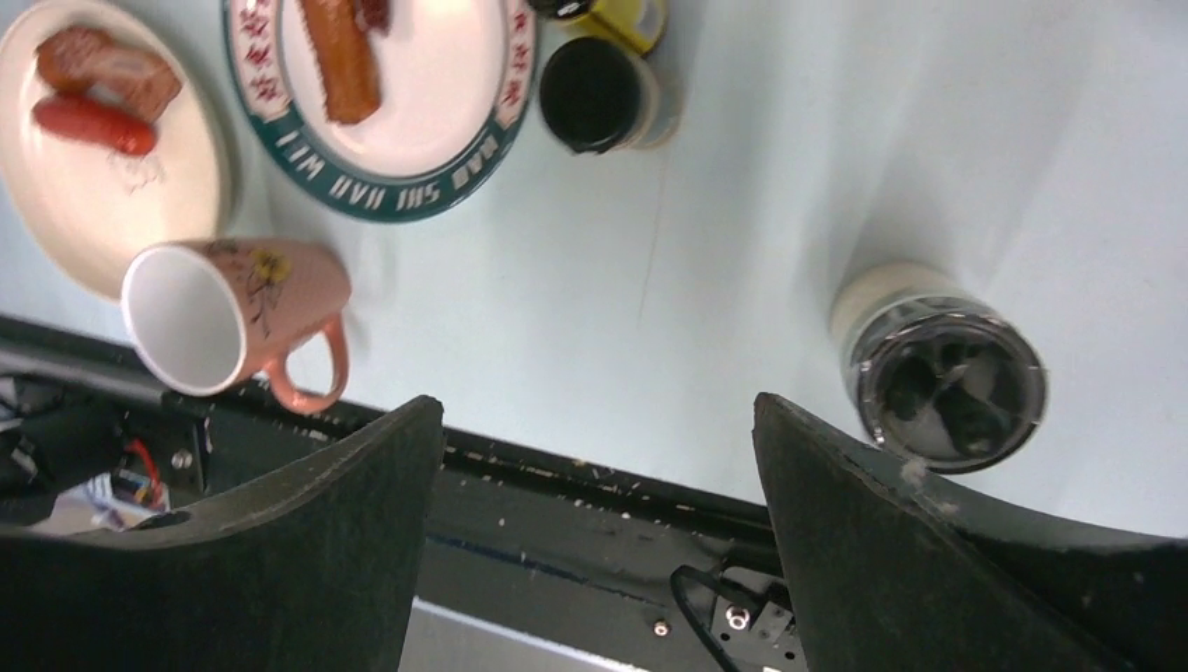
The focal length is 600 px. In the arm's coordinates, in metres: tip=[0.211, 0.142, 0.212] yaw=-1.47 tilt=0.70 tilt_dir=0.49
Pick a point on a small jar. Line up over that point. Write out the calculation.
Small jar: pixel (608, 104)
Going straight down, the gripper lands at: (708, 286)
Offset right in the image ≈ -0.026 m
Offset up in the image ≈ 0.083 m
Image right, in the arm's axes = (cos(yaw), sin(yaw)) = (cos(-1.47), sin(-1.47)) = (0.101, -0.995)
Image up, in the arm's axes = (-sin(yaw), cos(yaw)) = (0.995, 0.101)
Move = offset right × image right + offset up × image up = -0.026 × (0.101, -0.995) + 0.083 × (0.995, 0.101) = (0.080, 0.034) m
New position = tip + move = (0.211, 0.142) + (0.080, 0.034) = (0.291, 0.176) m
Distance to move = √(0.080² + 0.034²) = 0.087 m
Already lined up (within 0.02 m)? 0.087 ≥ 0.02, so no
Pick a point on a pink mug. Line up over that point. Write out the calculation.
Pink mug: pixel (254, 290)
Going straight down, the gripper lands at: (708, 286)
Offset right in the image ≈ -0.224 m
Offset up in the image ≈ 0.001 m
Image right, in the arm's axes = (cos(yaw), sin(yaw)) = (cos(-1.47), sin(-1.47)) = (0.101, -0.995)
Image up, in the arm's axes = (-sin(yaw), cos(yaw)) = (0.995, 0.101)
Move = offset right × image right + offset up × image up = -0.224 × (0.101, -0.995) + 0.001 × (0.995, 0.101) = (-0.022, 0.223) m
New position = tip + move = (0.211, 0.142) + (-0.022, 0.223) = (0.189, 0.365) m
Distance to move = √((-0.022)² + 0.223²) = 0.224 m
Already lined up (within 0.02 m)? 0.224 ≥ 0.02, so no
